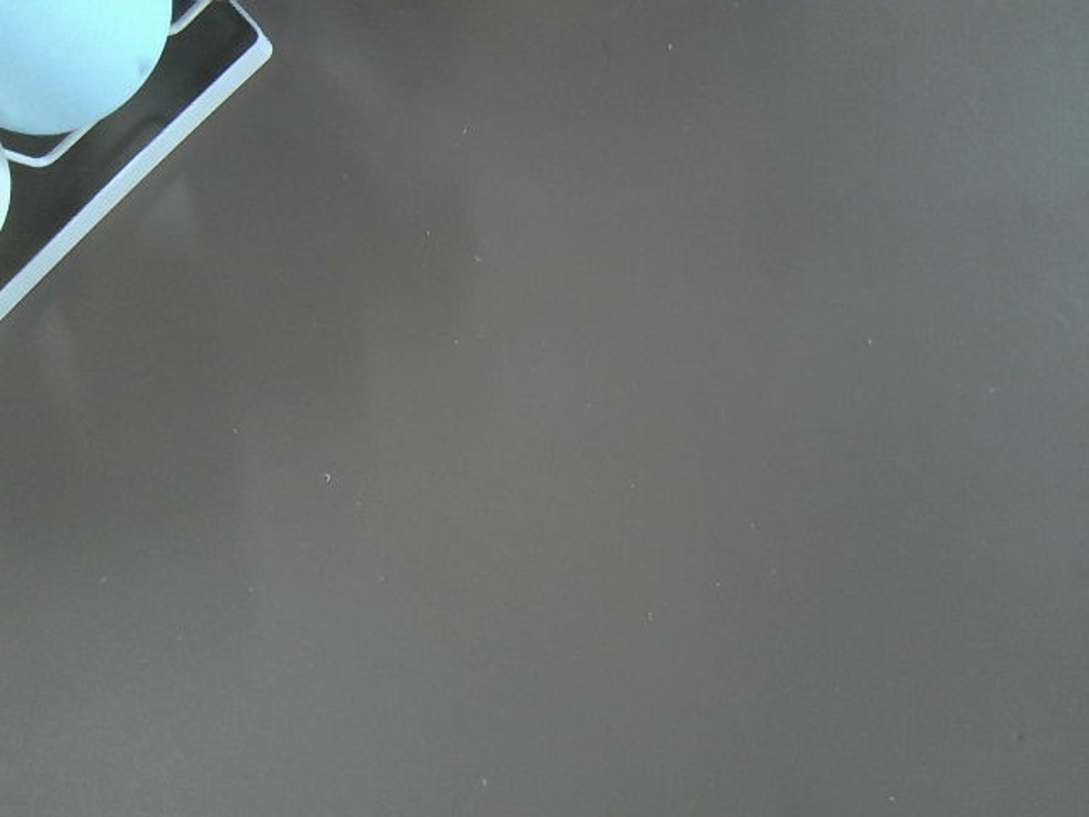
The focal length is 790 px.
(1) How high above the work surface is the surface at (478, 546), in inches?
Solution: Its height is 0.0in.
